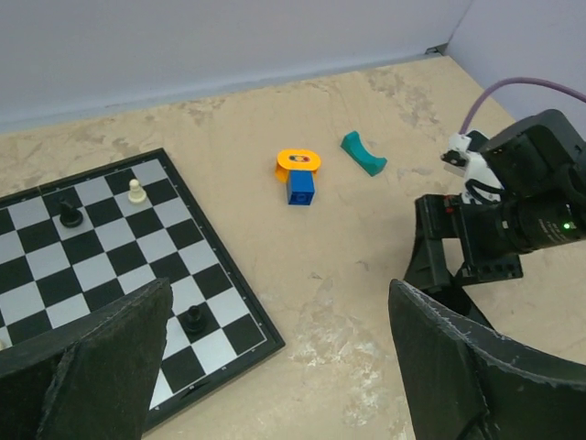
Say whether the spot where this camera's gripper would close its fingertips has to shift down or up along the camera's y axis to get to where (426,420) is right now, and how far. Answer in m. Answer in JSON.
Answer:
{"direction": "down", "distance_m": 0.029}

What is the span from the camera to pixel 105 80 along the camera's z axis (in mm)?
581

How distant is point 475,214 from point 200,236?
315 millimetres

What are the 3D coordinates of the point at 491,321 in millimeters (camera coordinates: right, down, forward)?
(259, 132, 505)

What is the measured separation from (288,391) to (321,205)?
25.5 cm

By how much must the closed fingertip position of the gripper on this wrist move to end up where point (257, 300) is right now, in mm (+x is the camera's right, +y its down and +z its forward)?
(-35, 65, 298)

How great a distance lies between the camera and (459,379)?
0.082 meters

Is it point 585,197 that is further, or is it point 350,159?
point 350,159

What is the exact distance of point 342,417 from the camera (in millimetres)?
411

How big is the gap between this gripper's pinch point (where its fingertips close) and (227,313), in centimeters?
30.0

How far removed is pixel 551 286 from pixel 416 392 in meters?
0.558

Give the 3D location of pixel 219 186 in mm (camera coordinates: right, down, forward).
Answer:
(-102, -46, 550)

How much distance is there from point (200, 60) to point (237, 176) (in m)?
0.212

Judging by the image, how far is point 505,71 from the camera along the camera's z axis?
788 mm

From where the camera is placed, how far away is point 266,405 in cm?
40.5

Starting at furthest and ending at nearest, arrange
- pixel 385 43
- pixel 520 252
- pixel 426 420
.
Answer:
pixel 385 43, pixel 520 252, pixel 426 420

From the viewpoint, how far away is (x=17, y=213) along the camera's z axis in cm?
45.4

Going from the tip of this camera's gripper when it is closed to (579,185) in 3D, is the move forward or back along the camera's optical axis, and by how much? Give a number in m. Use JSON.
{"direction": "forward", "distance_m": 0.171}

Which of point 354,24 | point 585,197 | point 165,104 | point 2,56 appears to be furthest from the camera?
point 354,24

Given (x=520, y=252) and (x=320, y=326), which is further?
(x=320, y=326)

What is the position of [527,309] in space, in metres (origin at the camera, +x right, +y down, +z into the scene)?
(0.321, 0.122, 0.526)

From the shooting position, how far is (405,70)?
2.615 feet

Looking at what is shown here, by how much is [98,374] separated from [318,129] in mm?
595

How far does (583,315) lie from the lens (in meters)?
0.536

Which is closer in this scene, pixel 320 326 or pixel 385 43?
pixel 320 326

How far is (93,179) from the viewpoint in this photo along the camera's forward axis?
0.498 metres

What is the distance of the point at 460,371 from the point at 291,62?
2.327 feet
